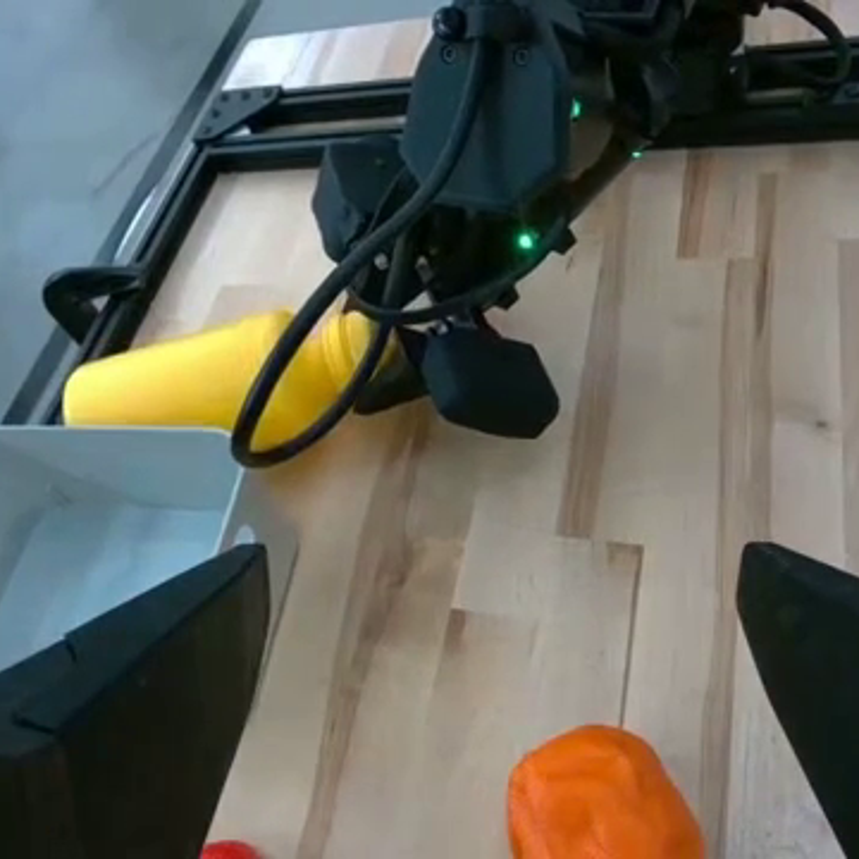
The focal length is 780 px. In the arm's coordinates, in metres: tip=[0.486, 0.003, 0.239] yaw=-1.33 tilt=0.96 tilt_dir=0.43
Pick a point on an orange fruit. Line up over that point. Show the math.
Orange fruit: pixel (604, 795)
Going straight down, the gripper lands at: (609, 791)
Offset right in the image ≈ -0.001 m
Offset up in the image ≈ -0.002 m
Image right, in the arm's axes = (cos(yaw), sin(yaw)) = (cos(-1.33), sin(-1.33)) = (0.238, -0.971)
Image up, in the arm's axes = (-sin(yaw), cos(yaw)) = (0.971, 0.238)
Move = offset right × image right + offset up × image up = -0.001 × (0.238, -0.971) + (-0.002) × (0.971, 0.238) = (-0.002, 0.000) m
Goal = tip + move = (0.486, 0.003) + (-0.002, 0.000) = (0.484, 0.003) m
Distance to move = √((-0.002)² + 0.000²) = 0.002 m
Already lined up (within 0.02 m)? 0.002 < 0.02, so yes
